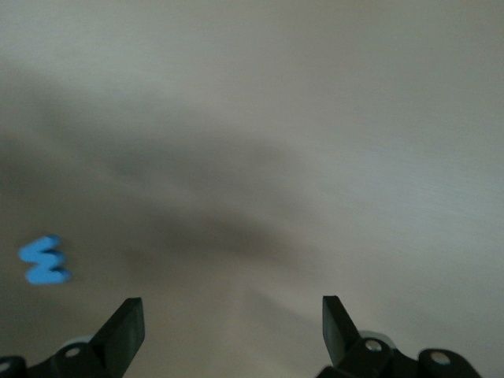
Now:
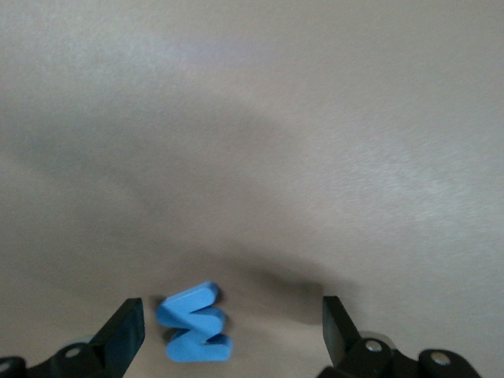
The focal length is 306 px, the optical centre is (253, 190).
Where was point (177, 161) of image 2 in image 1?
[34, 163]
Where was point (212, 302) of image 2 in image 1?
[54, 248]
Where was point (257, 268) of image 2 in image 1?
[82, 227]
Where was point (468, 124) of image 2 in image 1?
[196, 133]
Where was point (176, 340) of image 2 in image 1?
[33, 272]
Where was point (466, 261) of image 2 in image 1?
[204, 220]
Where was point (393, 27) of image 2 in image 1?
[148, 78]
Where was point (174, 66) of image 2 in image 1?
[29, 107]
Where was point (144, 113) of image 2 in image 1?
[14, 134]
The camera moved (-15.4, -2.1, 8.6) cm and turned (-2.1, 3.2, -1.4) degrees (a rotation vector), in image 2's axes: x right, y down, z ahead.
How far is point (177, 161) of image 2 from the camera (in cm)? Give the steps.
Same point in image 1: (34, 163)
Lens distortion: small
Without the rotation = (34, 163) rotated by (2.1, -3.2, 1.4) degrees = (7, 144)
Shift in x = 7 - 177 = -170 px
Pixels from centre = 7 - 253 = -246 px
Depth = (focal length * move right - pixels from centre * move ahead) / shift = (306 * (-15.4) - (-246) * 8.6) / (-170) = (-4712.4 - (-2115.6)) / (-170) = -2596.8 / (-170) = 15.3 cm
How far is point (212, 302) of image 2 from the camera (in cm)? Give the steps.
Same point in image 1: (54, 248)
Lens distortion: small
Without the rotation = (54, 248) rotated by (2.1, -3.2, 1.4) degrees = (29, 233)
Shift in x = 29 - 212 = -183 px
Pixels from centre = 29 - 253 = -224 px
Depth = (focal length * move right - pixels from centre * move ahead) / shift = (306 * (-15.4) - (-224) * 8.6) / (-183) = (-4712.4 - (-1926.4)) / (-183) = -2786 / (-183) = 15.2 cm
